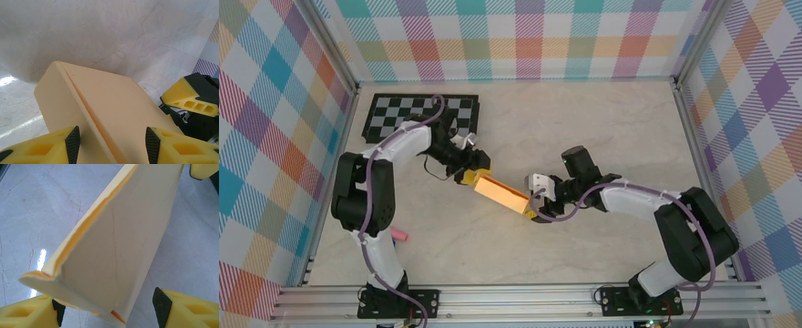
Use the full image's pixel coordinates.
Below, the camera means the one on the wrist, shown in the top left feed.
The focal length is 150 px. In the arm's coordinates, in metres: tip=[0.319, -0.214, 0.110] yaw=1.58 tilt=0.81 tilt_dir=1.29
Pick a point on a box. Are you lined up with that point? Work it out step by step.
Box: pixel (106, 105)
Where the gripper would land if it went straight down: (97, 120)
Error right in the picture: about 0.022 m
Error up in the picture: about -0.011 m, after correcting for the viewing angle (in raw pixels, the point is above the landing spot)
Picture right, in the arm's axes = (cos(yaw), sin(yaw)) = (cos(1.58), sin(1.58)) = (-0.009, 1.000)
Picture up, in the arm's axes = (-sin(yaw), cos(yaw)) = (-1.000, -0.009)
Move = error right * picture right + error up * picture up = 0.022 * (-0.009, 1.000) + (-0.011) * (-1.000, -0.009) = (0.011, 0.022) m
New position = tip + move = (0.319, -0.214) + (0.011, 0.022) = (0.330, -0.192) m
Distance to move = sqrt(0.011^2 + 0.022^2) = 0.025 m
Lined up (within 0.02 m)? 0.025 >= 0.02, so no
